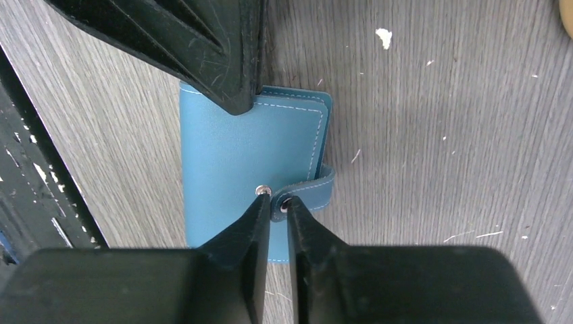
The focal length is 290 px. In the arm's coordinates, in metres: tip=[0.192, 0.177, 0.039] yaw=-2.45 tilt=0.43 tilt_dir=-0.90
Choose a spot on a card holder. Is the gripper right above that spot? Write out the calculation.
Card holder: pixel (255, 148)
Where the gripper would land: (277, 192)
Gap right in the image ≈ -0.010 m
Gap up in the image ≈ 0.025 m
Image right, in the arm's axes = (cos(yaw), sin(yaw)) = (cos(-2.45), sin(-2.45)) = (-0.770, -0.638)
Image up, in the arm's axes = (-sin(yaw), cos(yaw)) = (0.638, -0.770)
Move = gap right × image right + gap up × image up = -0.010 × (-0.770, -0.638) + 0.025 × (0.638, -0.770) = (0.024, -0.013) m
New position = tip + move = (0.192, 0.177) + (0.024, -0.013) = (0.216, 0.164) m
Length of the move = √(0.024² + (-0.013)²) = 0.027 m
Lined up (within 0.02 m)? 0.027 ≥ 0.02, so no
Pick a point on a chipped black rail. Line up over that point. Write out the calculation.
Chipped black rail: pixel (46, 219)
Where the gripper would land: (277, 192)
Gap right in the image ≈ -0.156 m
Gap up in the image ≈ -0.037 m
Image right, in the arm's axes = (cos(yaw), sin(yaw)) = (cos(-2.45), sin(-2.45)) = (-0.770, -0.638)
Image up, in the arm's axes = (-sin(yaw), cos(yaw)) = (0.638, -0.770)
Move = gap right × image right + gap up × image up = -0.156 × (-0.770, -0.638) + (-0.037) × (0.638, -0.770) = (0.097, 0.128) m
New position = tip + move = (0.192, 0.177) + (0.097, 0.128) = (0.289, 0.305) m
Length of the move = √(0.097² + 0.128²) = 0.161 m
Already lined up (within 0.02 m)? 0.161 ≥ 0.02, so no
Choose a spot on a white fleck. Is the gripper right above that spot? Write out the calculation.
White fleck: pixel (384, 34)
Where the gripper would land: (277, 192)
Gap right in the image ≈ 0.052 m
Gap up in the image ≈ 0.077 m
Image right, in the arm's axes = (cos(yaw), sin(yaw)) = (cos(-2.45), sin(-2.45)) = (-0.770, -0.638)
Image up, in the arm's axes = (-sin(yaw), cos(yaw)) = (0.638, -0.770)
Move = gap right × image right + gap up × image up = 0.052 × (-0.770, -0.638) + 0.077 × (0.638, -0.770) = (0.009, -0.092) m
New position = tip + move = (0.192, 0.177) + (0.009, -0.092) = (0.201, 0.085) m
Length of the move = √(0.009² + (-0.092)²) = 0.092 m
Lined up (within 0.02 m)? 0.092 ≥ 0.02, so no
